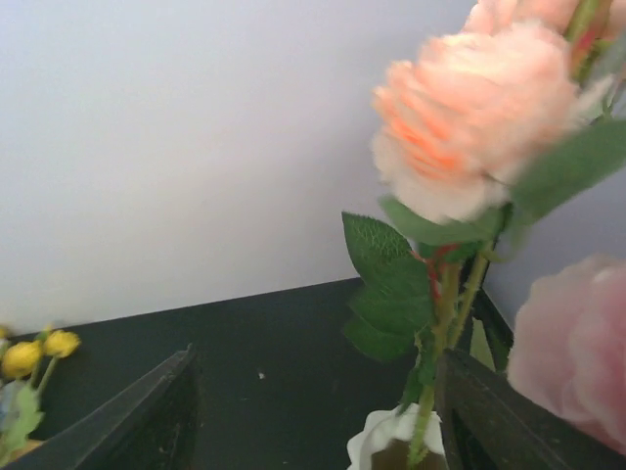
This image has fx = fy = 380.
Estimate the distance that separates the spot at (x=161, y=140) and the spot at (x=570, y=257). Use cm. It comes to 48.4cm.
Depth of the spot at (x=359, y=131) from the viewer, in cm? Somewhere near 46.0cm.
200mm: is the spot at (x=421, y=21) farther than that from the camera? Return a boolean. true
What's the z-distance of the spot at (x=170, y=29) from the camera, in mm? Approximately 359mm.
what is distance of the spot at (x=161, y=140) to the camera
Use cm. Roughly 42.7cm.
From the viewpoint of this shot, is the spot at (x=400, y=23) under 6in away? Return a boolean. false
